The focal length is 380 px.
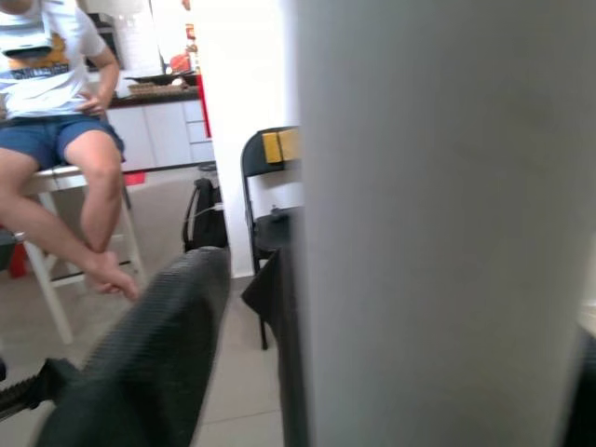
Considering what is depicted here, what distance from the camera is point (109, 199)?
1.089 m

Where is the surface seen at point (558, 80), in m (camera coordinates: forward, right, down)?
(0.043, 0.029, -0.016)

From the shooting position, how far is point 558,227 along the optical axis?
1.94 inches

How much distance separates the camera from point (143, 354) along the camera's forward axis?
2.40 inches

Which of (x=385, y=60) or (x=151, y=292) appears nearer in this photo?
(x=385, y=60)

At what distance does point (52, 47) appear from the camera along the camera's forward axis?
1.160 m

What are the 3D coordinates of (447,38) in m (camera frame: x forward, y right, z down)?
(0.043, 0.017, -0.021)

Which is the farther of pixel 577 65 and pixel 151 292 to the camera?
pixel 151 292

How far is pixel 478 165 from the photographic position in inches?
1.86

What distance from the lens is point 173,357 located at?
0.217 feet

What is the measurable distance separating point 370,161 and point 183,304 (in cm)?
4.4

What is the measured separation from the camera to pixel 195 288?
76mm

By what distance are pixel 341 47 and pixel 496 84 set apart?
0.73 inches

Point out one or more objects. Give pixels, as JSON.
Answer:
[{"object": "person", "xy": [56, 120]}, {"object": "black chair", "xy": [254, 157]}]

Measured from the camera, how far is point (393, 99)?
4.6 centimetres

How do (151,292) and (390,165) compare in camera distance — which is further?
(151,292)

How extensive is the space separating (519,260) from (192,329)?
0.056 meters
